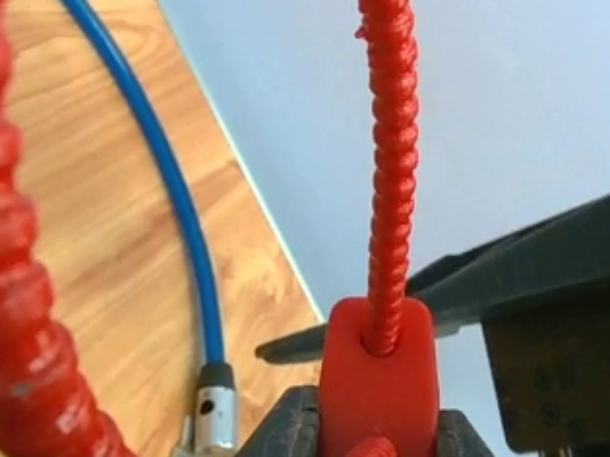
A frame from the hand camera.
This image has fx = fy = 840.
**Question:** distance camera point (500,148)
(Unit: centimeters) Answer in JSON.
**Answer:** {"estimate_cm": 71.0}

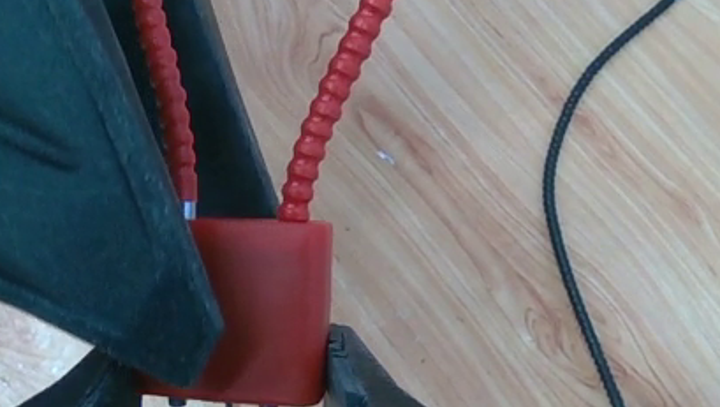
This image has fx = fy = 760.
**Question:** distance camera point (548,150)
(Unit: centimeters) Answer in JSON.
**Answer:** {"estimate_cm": 38.5}

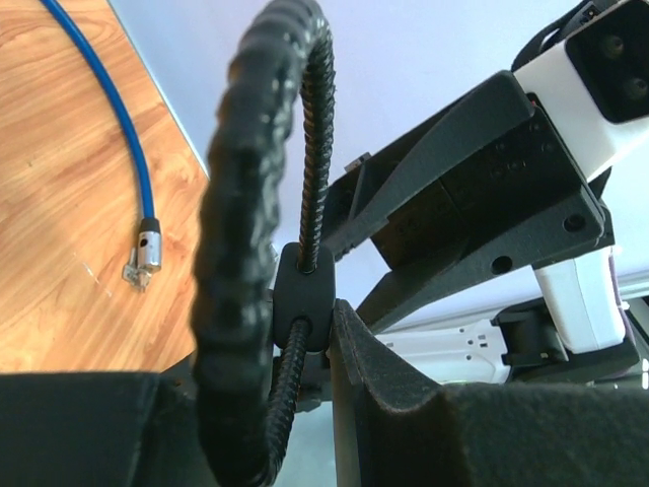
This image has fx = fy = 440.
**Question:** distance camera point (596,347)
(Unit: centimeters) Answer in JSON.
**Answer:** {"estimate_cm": 44.0}

